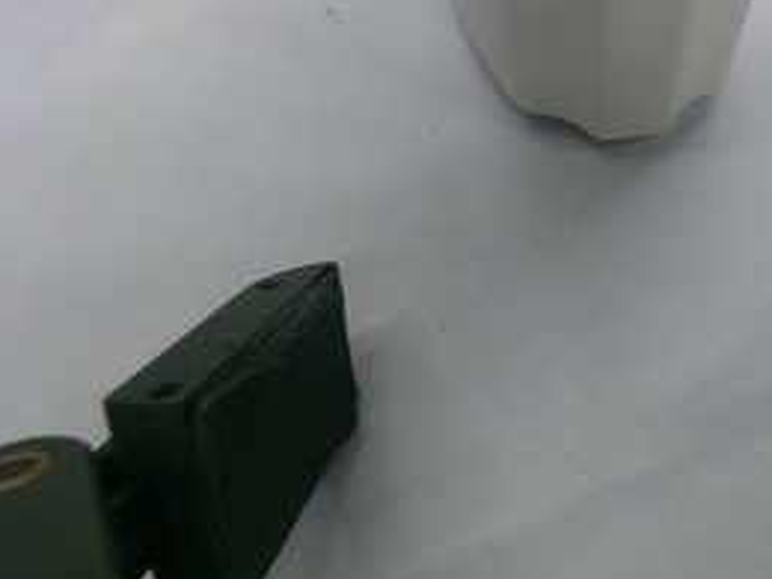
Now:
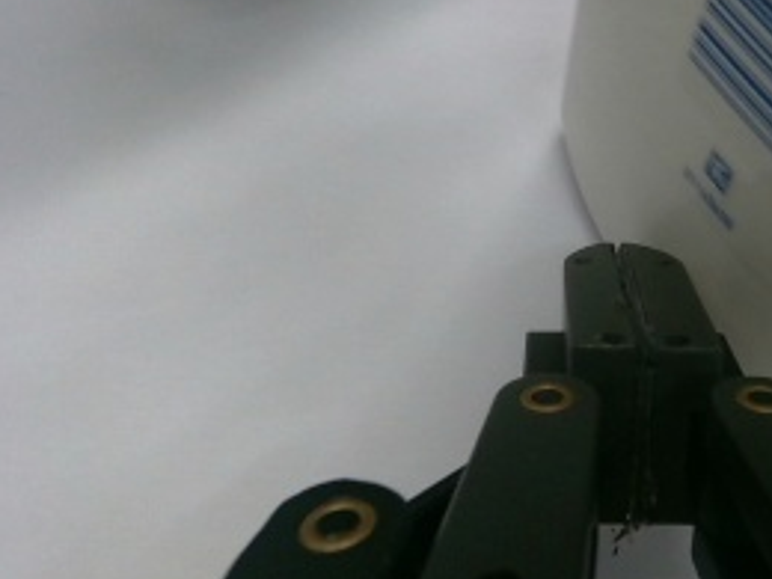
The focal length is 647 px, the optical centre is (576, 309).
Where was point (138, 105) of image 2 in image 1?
out of view
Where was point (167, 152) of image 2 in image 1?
out of view
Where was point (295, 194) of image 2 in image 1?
out of view
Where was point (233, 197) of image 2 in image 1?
out of view
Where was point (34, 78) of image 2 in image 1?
out of view
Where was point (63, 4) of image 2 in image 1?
out of view
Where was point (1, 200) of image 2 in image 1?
out of view
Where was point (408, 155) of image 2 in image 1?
out of view
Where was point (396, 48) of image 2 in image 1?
out of view
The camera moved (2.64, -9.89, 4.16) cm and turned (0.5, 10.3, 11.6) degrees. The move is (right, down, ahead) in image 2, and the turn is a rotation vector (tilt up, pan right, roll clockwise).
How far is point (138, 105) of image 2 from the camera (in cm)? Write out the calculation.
Match in image 1: out of view, so can't triangulate
Estimated depth ≈ 12.7 cm
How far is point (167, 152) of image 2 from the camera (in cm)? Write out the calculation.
Match in image 1: out of view, so can't triangulate
Estimated depth ≈ 12.3 cm
